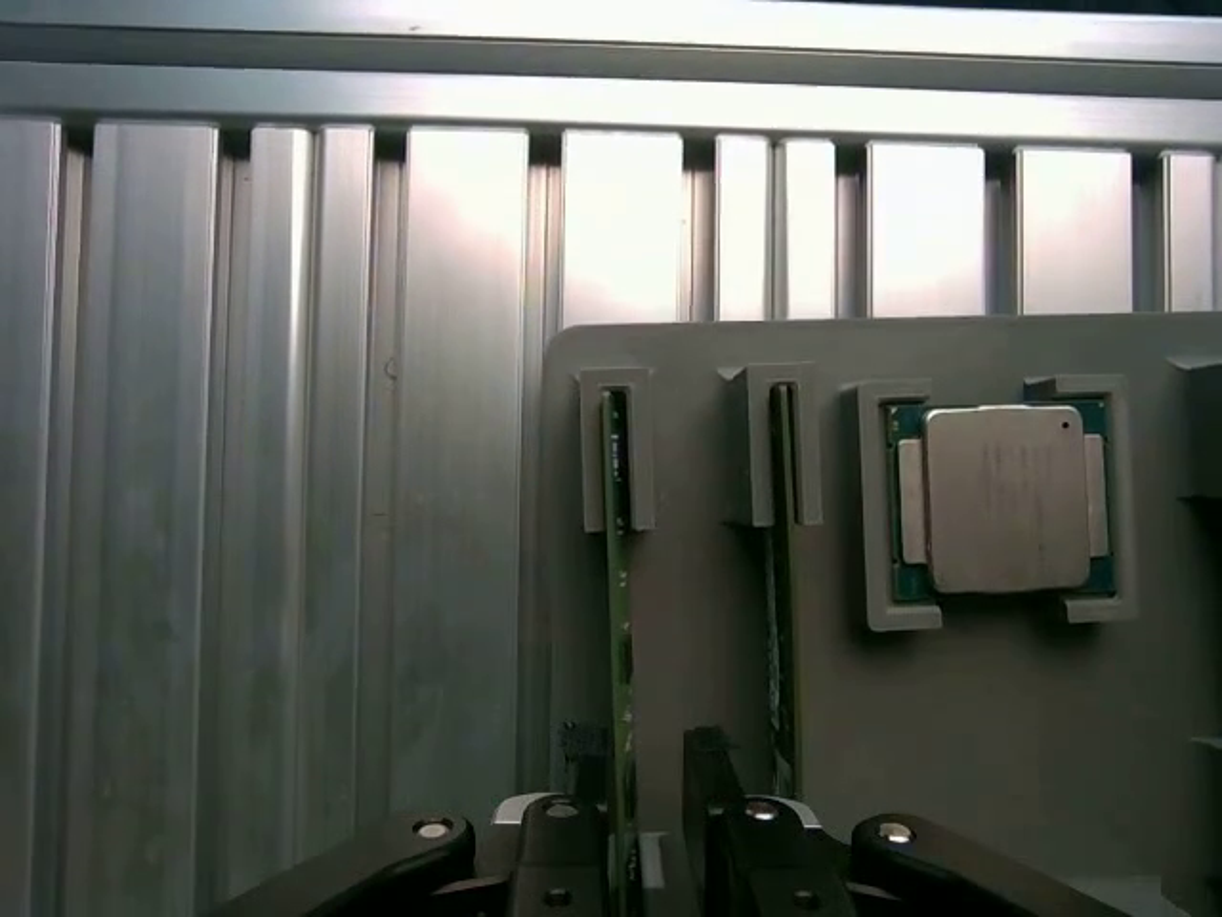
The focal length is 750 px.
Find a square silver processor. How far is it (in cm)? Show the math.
Pixel: (1007, 520)
Edges: (1003, 408), (1011, 593)
Span in pixels = sqrt((1011 - 1003)^2 + (593 - 408)^2) = 185 px
Actual span: about 4.2 cm
Depth = focal length * actual span / span in pixels = 750 * 4.2 / 185 = 17.0 cm
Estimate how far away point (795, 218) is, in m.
0.197
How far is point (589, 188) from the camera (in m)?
0.196
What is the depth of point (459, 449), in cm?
19.3
